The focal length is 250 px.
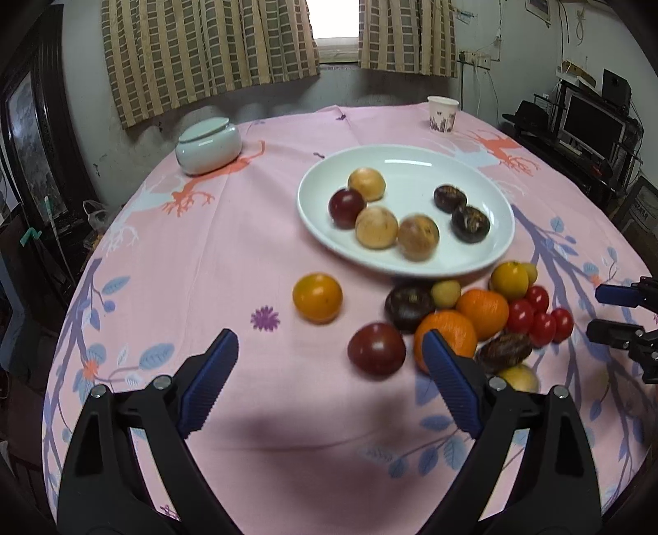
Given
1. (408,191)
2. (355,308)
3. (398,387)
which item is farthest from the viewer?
(408,191)

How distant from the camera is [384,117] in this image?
1.786ft

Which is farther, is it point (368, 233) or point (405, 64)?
point (405, 64)

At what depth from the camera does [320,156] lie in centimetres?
40.7

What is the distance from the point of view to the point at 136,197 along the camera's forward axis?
375 millimetres

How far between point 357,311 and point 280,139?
42.0cm

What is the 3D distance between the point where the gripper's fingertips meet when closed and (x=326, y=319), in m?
0.064

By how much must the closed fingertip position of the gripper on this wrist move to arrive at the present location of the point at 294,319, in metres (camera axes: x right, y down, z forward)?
(-0.028, 0.013, 0.075)

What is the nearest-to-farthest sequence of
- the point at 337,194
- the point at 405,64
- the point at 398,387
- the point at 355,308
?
the point at 398,387
the point at 355,308
the point at 337,194
the point at 405,64

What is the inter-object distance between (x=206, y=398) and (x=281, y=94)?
3.788ft

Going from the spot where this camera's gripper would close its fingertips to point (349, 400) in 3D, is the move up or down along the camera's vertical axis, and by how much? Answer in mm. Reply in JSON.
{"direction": "down", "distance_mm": 61}

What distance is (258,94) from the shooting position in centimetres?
89.4

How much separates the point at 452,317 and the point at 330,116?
58.7 cm

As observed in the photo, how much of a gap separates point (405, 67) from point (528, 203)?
2.736 ft

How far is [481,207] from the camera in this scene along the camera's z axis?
0.913 ft

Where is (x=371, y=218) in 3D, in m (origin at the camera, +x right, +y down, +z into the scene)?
(0.039, -0.040, 0.228)

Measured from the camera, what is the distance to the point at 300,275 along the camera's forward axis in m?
0.237

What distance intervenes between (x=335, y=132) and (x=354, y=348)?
0.464 metres

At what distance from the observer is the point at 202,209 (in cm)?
32.6

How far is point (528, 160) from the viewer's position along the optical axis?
1.221 feet

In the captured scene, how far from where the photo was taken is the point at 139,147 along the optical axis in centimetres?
88.7

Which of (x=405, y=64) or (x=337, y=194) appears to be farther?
(x=405, y=64)

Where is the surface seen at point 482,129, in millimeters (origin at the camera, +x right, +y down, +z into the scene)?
(404, -346, 507)

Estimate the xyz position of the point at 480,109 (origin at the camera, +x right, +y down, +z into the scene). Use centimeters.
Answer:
(83.7, -83.3, 101.7)

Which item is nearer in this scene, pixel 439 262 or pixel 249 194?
pixel 439 262

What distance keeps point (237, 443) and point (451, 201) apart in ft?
1.034

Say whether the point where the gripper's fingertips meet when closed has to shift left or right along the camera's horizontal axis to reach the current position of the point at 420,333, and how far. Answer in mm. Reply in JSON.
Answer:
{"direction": "right", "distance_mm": 62}
